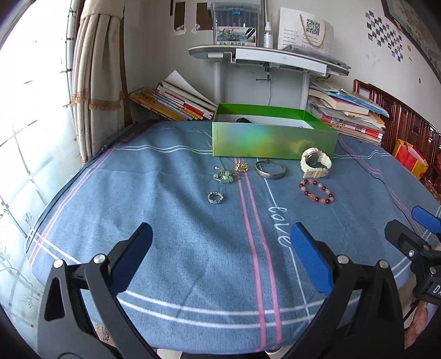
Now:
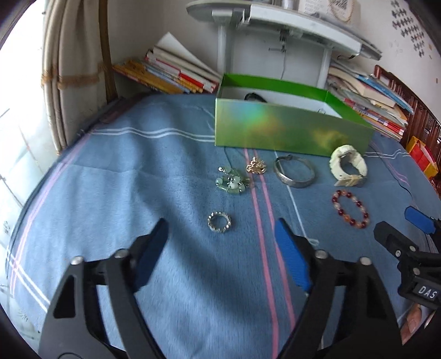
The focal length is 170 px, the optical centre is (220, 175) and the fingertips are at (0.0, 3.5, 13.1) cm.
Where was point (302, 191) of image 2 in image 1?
[275, 181]
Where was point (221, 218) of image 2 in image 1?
[217, 196]
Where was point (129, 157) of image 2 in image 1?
[150, 164]
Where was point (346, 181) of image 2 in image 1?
[312, 173]
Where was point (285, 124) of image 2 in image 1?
[266, 138]
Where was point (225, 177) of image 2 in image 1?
[220, 173]
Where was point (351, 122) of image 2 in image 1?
[320, 130]
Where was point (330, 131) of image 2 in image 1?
[301, 139]
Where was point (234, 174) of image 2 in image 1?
[225, 170]
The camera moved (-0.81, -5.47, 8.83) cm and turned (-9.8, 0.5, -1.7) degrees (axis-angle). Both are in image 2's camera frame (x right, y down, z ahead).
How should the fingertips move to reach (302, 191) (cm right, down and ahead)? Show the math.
Same point in image 1: (275, 181)
Lens distortion: small
Without the rotation = (275, 181) rotated by (9.8, -0.5, 1.7) degrees = (274, 153)
Shift in y = 153 − 191 = -38 px
Pixels from centre = 153 − 175 = -22 px
Depth = (focal length × move down − pixels from centre × move ahead) ÷ shift = (170 × (-5.47) − (-22) × 8.83) ÷ (-38) = (-929.9 − (-194.26)) ÷ (-38) = -735.64 ÷ (-38) = 19.4 cm
Right of the camera ≈ 10.3 cm
Down from the camera ≈ 2.0 cm
From the fingertips = (right, down, depth) − fingertips = (10.3, 2.0, 19.4) − (0.0, 3.5, 13.1) = (10.3, -1.5, 6.3) cm
If I closed now, would that point be between the fingertips? no
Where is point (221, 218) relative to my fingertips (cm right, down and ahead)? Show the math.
Same point in image 1: (217, 196)
Lens distortion: small
Without the rotation = (217, 196) rotated by (9.8, -0.5, 1.7) degrees = (215, 167)
Shift in y = 167 − 218 = -51 px
Pixels from centre = 167 − 175 = -8 px
Depth = (focal length × move down − pixels from centre × move ahead) ÷ shift = (170 × (-5.47) − (-8) × 8.83) ÷ (-51) = (-929.9 − (-70.64)) ÷ (-51) = -859.26 ÷ (-51) = 16.8 cm
Right of the camera = (x − centre x) × depth ÷ focal length = (221 − 220) × 16.8 ÷ 170 = 0.1 cm
Down from the camera = (y − centre y) × depth ÷ focal length = (218 − 175) × 16.8 ÷ 170 = 4.2 cm
From the fingertips = (right, down, depth) − fingertips = (0.1, 4.2, 16.8) − (0.0, 3.5, 13.1) = (0.1, 0.7, 3.7) cm
If I closed now, would that point be between the fingertips? no
